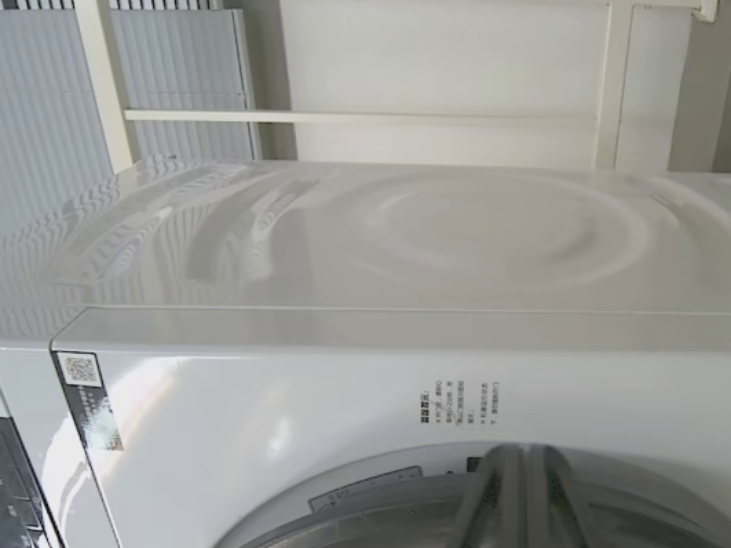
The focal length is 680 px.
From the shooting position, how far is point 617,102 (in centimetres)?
101.1

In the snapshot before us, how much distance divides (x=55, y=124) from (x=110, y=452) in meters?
0.829

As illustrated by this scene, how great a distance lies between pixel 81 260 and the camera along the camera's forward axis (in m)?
0.469

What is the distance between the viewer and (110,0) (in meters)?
1.053

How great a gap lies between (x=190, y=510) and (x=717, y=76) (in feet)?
2.945

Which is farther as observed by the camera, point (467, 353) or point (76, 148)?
point (76, 148)

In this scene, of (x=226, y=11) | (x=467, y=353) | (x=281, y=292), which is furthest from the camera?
(x=226, y=11)

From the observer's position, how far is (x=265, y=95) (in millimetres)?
1131

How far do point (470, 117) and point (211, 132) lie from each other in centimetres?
39.7

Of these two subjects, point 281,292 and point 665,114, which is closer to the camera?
point 281,292

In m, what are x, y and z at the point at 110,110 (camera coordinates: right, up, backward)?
(-0.329, 0.212, -0.998)

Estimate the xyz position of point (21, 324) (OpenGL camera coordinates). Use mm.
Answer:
(-181, -29, -399)

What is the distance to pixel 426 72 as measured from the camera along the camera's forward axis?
1078 mm

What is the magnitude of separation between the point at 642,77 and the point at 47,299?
0.929 metres

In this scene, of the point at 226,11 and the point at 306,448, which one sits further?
the point at 226,11

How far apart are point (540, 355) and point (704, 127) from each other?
0.799 metres

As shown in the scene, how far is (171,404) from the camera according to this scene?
0.380m

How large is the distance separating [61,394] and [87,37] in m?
0.706

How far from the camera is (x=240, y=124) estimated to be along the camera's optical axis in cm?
112.1

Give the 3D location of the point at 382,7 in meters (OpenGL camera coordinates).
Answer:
(0.030, 0.391, -1.053)

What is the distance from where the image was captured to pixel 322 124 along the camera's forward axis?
3.687 feet

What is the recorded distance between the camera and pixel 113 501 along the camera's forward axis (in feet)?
1.378

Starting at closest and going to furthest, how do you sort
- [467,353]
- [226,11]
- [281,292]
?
[467,353], [281,292], [226,11]
